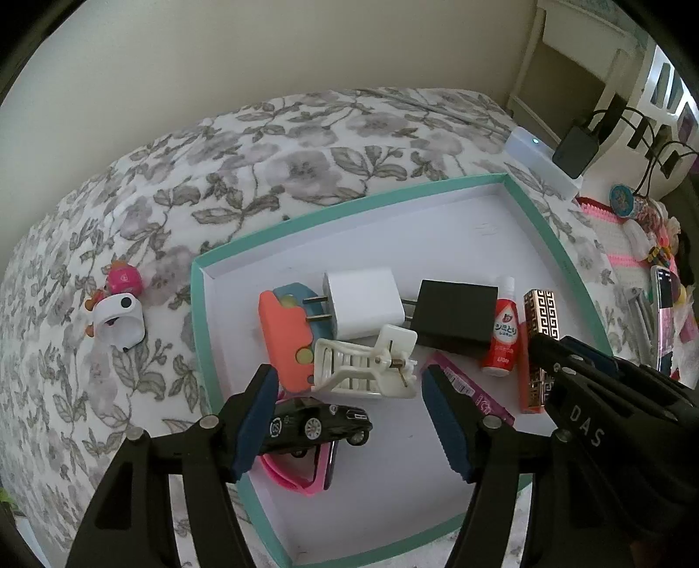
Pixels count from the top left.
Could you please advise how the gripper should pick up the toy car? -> Gently, by its sides.
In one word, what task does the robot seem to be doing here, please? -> Picking
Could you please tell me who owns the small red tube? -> I'm sorry, but I can't tell who owns it from the photo.
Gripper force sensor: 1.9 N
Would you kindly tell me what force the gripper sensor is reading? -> 1.9 N
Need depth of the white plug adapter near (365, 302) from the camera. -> 0.157m
